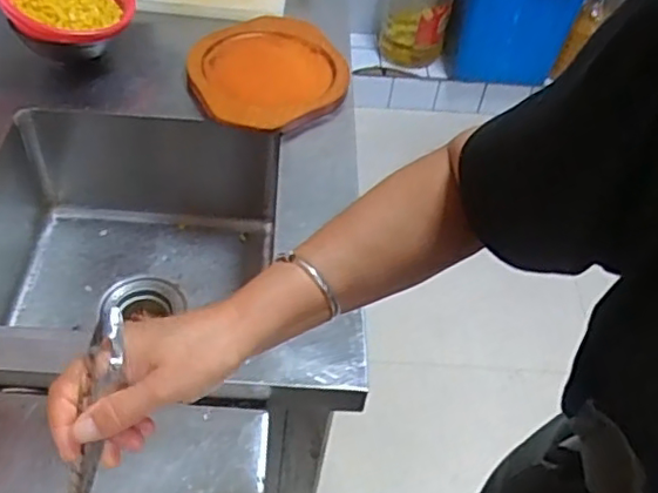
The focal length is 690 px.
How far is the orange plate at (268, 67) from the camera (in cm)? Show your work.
Edges: (186, 74), (350, 74)
True span ≈ 23.7 cm
Span in pixels = 350 - 186 = 164 px
Distance from the camera = focal length · true span / span in pixels = 690 · 23.7 / 164 = 99.7 cm
